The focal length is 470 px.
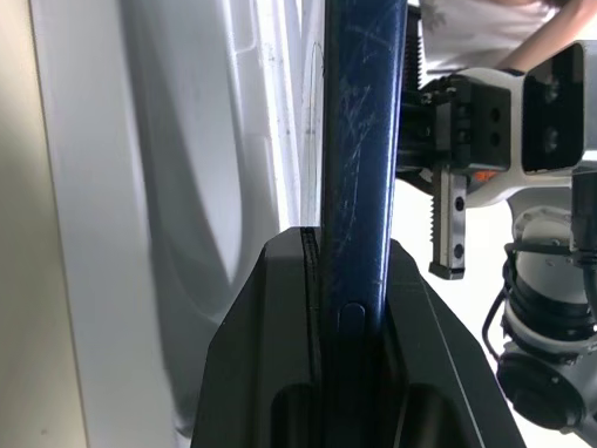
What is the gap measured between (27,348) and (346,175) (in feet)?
0.266

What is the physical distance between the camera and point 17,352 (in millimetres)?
96

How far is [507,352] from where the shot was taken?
0.318 meters

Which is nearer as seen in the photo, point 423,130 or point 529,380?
point 423,130

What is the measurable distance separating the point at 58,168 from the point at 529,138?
0.160m

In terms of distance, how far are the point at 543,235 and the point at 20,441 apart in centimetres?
25.8

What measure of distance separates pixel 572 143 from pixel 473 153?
1.62 inches

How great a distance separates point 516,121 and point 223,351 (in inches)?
6.36

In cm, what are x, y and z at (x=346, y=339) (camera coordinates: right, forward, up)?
(0.7, 6.5, -1.6)

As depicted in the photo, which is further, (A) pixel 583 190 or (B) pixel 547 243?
(B) pixel 547 243

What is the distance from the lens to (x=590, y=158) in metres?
0.147

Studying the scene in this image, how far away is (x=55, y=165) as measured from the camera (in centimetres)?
10.2

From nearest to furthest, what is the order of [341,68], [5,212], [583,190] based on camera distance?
[341,68], [5,212], [583,190]

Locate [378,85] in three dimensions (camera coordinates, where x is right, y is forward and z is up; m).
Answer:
(0.011, 0.061, 0.018)

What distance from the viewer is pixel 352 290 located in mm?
63

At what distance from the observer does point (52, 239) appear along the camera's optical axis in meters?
0.101

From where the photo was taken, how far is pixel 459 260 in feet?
0.639

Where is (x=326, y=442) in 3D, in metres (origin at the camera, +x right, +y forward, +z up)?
(0.004, 0.069, -0.032)

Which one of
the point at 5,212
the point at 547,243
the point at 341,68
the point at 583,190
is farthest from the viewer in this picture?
the point at 547,243

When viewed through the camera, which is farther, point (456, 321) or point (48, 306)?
point (48, 306)

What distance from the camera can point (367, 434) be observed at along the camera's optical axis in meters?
0.069

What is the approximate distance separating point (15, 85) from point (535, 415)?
35.8 centimetres

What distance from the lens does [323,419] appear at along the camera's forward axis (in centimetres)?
6.7
